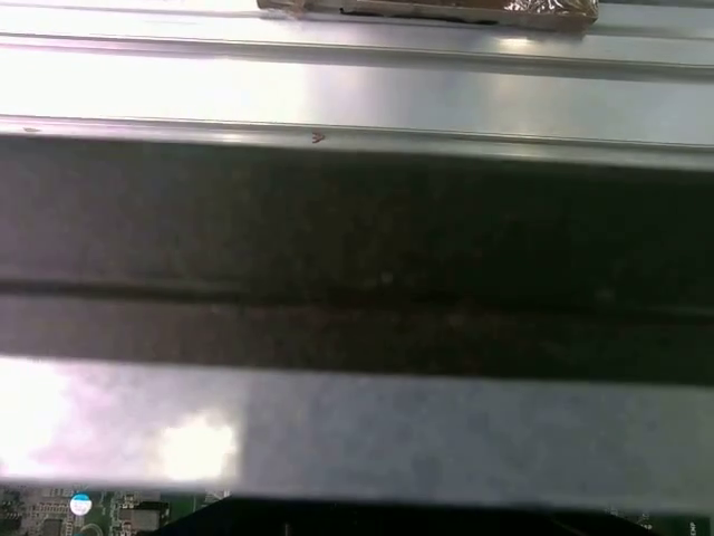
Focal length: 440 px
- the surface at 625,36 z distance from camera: 0.211 m.
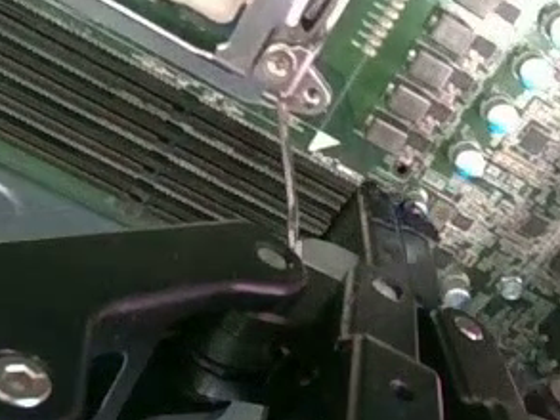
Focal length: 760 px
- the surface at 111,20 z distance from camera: 0.200 m.
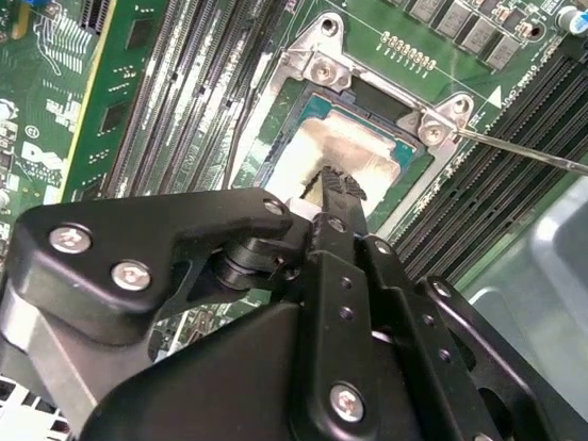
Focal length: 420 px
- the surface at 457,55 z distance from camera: 0.143 m.
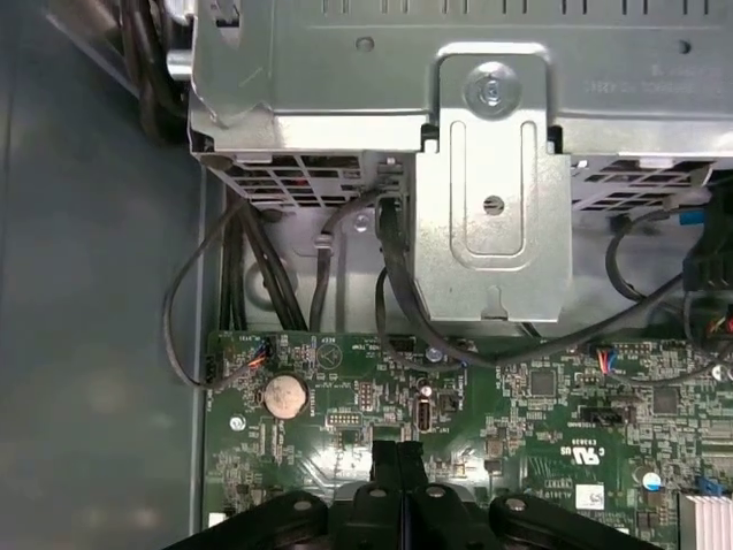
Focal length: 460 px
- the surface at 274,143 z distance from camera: 0.146 m.
